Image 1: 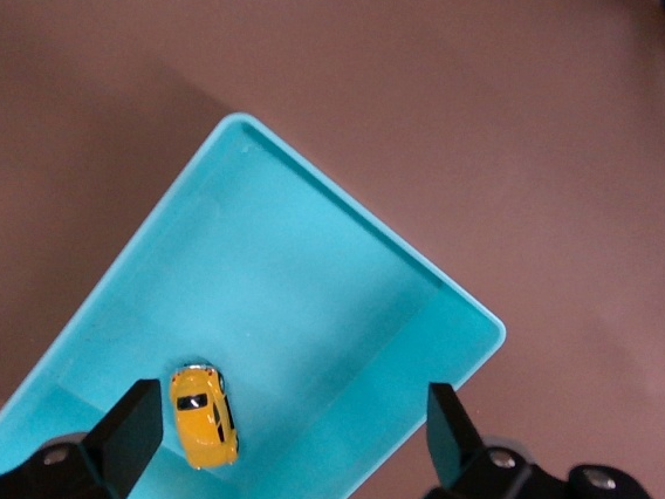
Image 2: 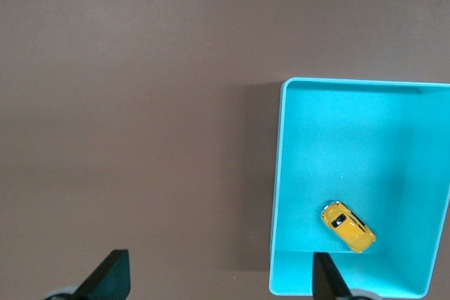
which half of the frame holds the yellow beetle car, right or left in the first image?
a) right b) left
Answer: b)
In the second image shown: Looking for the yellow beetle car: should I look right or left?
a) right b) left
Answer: a)
